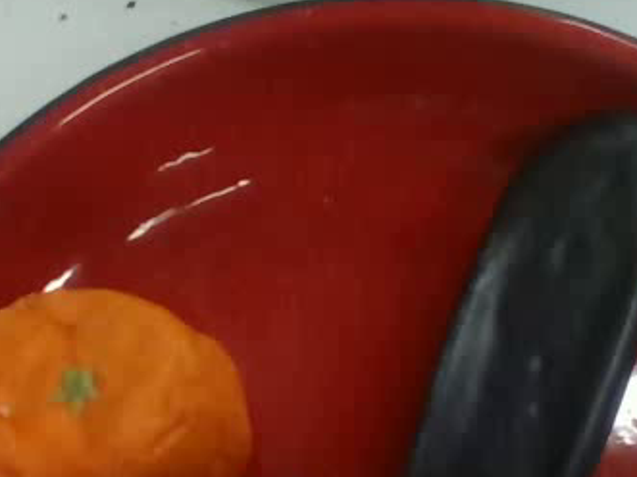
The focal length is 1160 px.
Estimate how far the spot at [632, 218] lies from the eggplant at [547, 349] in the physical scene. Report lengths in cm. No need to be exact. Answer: 4
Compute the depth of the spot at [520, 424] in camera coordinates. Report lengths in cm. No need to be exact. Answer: 23
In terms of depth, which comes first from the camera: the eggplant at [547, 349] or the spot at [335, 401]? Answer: eggplant at [547, 349]
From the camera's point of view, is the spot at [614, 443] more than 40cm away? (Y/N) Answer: N.
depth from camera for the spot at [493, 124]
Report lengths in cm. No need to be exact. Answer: 30
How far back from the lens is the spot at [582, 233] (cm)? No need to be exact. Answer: 25
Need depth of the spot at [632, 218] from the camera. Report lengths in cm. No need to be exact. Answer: 25
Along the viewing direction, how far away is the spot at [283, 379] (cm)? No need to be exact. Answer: 28
